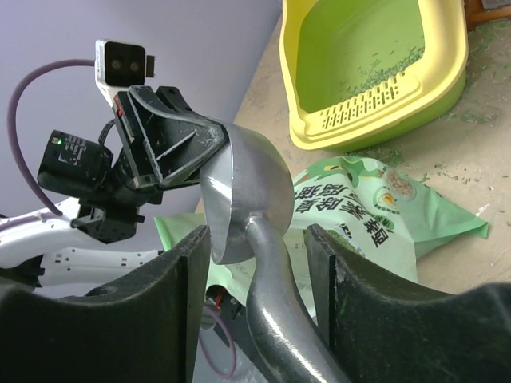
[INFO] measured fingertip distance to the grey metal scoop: 7.2 cm
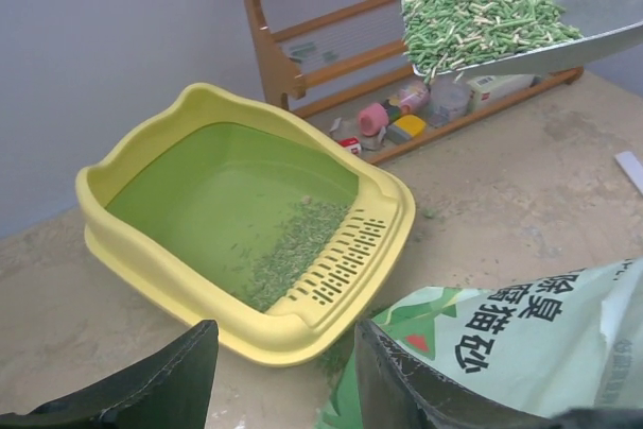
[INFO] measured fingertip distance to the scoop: 20.2 cm
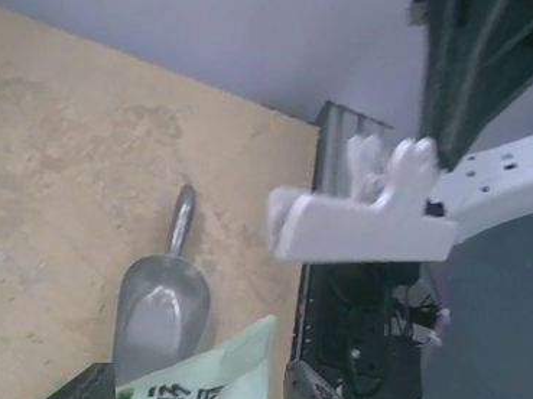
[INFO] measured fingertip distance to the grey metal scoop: 36.7 cm
